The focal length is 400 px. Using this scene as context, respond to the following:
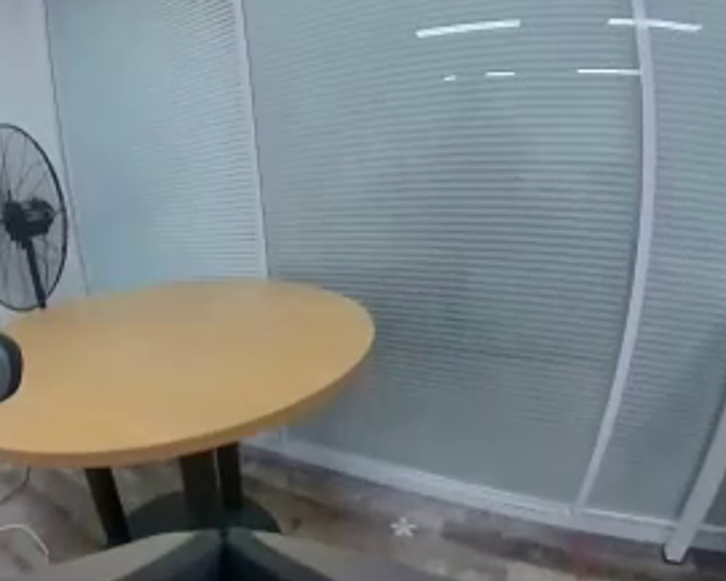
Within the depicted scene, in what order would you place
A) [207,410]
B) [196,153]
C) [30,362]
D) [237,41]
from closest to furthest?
[207,410] < [30,362] < [237,41] < [196,153]

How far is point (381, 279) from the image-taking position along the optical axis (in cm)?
126.1

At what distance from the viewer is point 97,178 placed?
1.501 m

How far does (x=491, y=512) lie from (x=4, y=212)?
2.158 m

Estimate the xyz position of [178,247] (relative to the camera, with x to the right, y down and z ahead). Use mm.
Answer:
(-694, -179, 1453)

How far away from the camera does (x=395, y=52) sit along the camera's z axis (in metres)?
1.078

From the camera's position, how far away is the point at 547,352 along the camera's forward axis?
1164 millimetres

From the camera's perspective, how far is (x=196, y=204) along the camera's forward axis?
4.519 feet

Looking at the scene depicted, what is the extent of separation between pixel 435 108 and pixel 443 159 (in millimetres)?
135

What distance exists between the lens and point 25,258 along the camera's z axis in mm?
1347

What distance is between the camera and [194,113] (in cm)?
128.5

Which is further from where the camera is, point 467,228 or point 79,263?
point 79,263

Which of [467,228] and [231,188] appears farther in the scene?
[231,188]

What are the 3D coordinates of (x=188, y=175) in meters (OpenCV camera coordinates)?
(-0.600, -0.431, 1.356)

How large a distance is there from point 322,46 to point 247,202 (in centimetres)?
53.3

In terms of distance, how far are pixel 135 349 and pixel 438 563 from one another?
3.416 ft

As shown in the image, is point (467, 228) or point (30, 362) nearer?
point (30, 362)

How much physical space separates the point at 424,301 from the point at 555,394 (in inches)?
18.31

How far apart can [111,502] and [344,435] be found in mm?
833

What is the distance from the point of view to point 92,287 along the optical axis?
66.43 inches

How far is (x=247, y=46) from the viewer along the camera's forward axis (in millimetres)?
1176

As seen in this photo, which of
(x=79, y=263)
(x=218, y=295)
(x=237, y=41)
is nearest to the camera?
(x=218, y=295)

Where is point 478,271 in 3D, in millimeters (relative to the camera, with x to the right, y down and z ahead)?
(318, -53, 1175)
